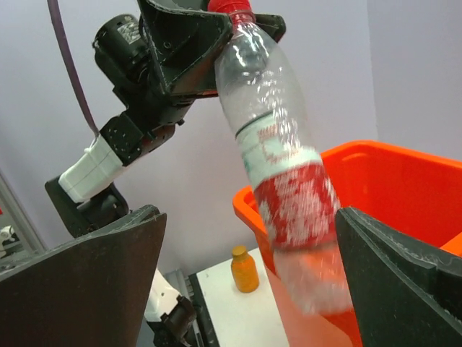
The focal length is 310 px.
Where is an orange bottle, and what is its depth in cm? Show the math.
Pixel: (243, 263)
Edge pixels: (237, 246), (249, 292)
Span in pixels = √((249 − 237)² + (292 − 246)²) = 48 px
Real span ≈ 12.7 cm
Distance = focal length × real span ÷ span in pixels = 310 × 12.7 ÷ 48 = 82.0 cm
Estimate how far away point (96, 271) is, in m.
0.085
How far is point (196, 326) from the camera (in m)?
0.745
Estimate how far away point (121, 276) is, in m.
0.102
